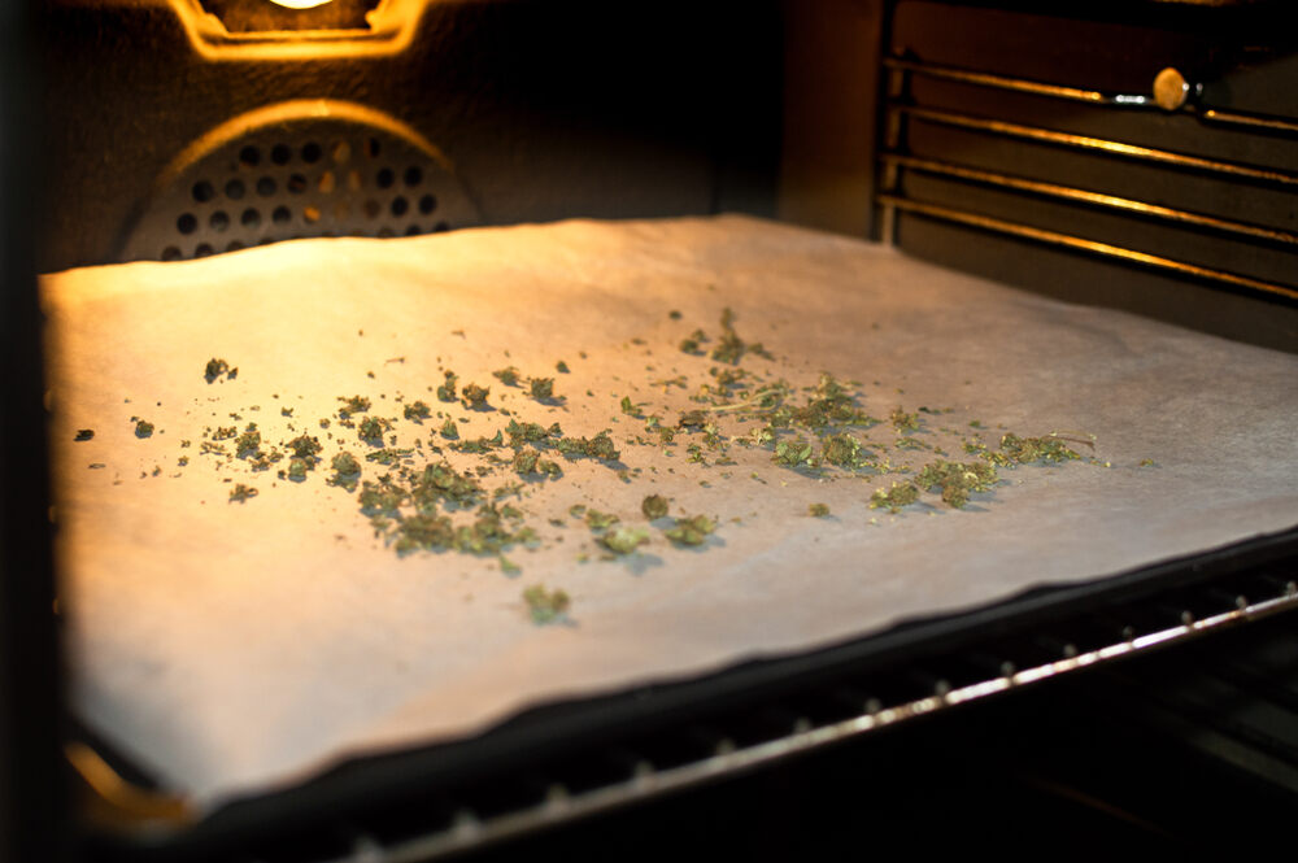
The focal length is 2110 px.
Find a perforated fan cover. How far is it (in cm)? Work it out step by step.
Pixel: (297, 186)
Endpoints: (142, 206), (451, 168)
Size in the image = √((451 - 142)² + (206 - 168)²) = 311 px
Real size ≈ 18.0 cm
Distance = focal length × real size / size in the image = 2110 × 18.0 / 311 = 122.1 cm
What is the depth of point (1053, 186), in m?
1.220
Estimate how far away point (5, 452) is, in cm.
70.4
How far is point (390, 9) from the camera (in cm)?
122.7
